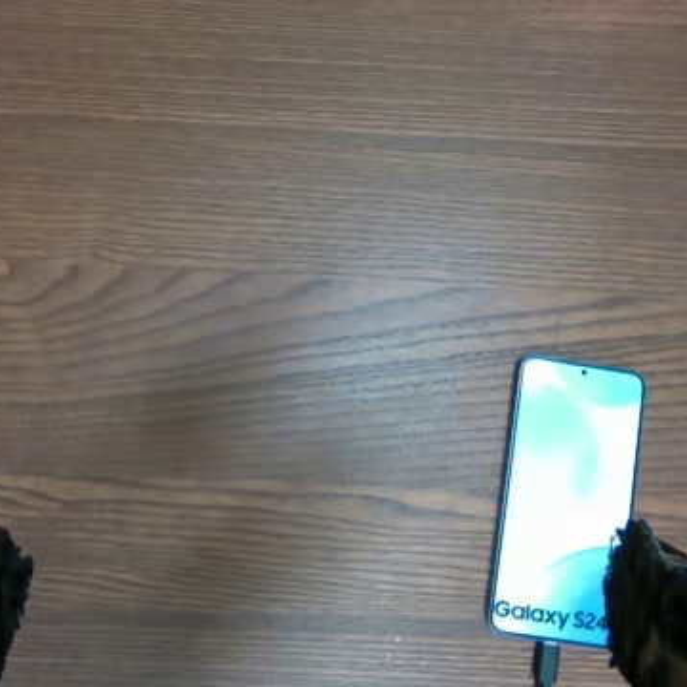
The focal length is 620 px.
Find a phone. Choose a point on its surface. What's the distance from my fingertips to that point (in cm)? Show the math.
Where the fingertips would meet: pixel (317, 564), depth ~ 9.5 cm
Phone: pixel (579, 407), depth ~ 35.9 cm
Forward = object depth - fingertip depth = 35.9 - 9.5 = 26.4 cm
Right of the fingertips ~ 14.9 cm
Down from the fingertips ~ 0.3 cm
Distance = sqrt(forward**2 + right**2 + down**2) = sqrt(26.4**2 + 14.9**2 + 0.3**2) = 30.3 cm
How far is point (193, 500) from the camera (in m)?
0.350
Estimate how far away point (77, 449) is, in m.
0.349
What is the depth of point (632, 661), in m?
0.093
